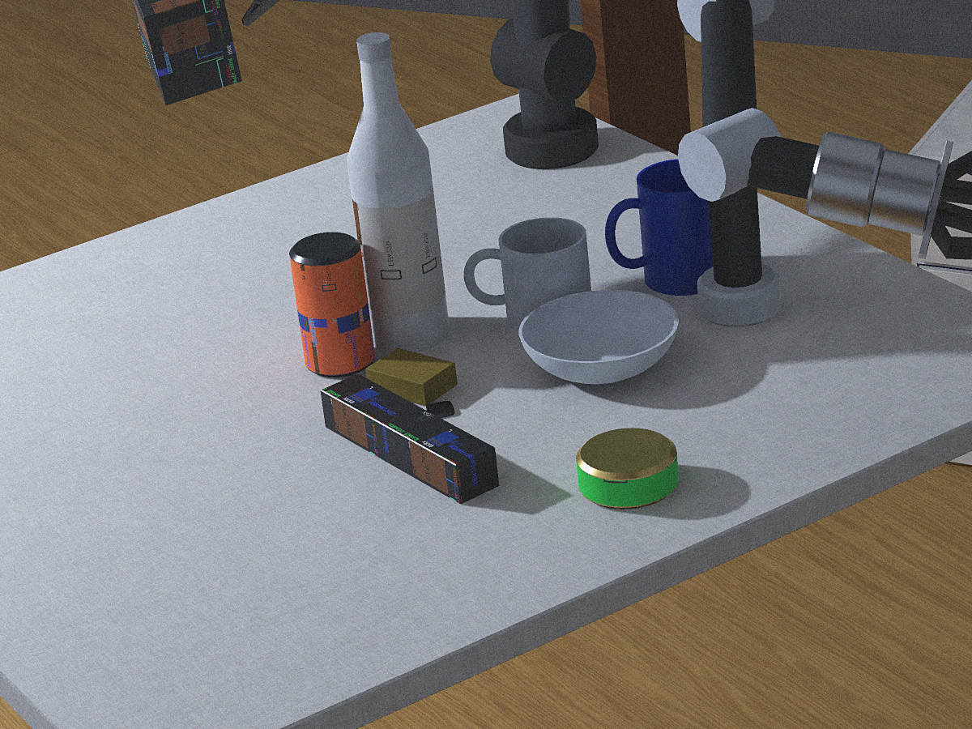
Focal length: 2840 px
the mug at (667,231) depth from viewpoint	2.69 m
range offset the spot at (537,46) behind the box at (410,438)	0.53 m
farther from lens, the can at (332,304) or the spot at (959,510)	The spot at (959,510)
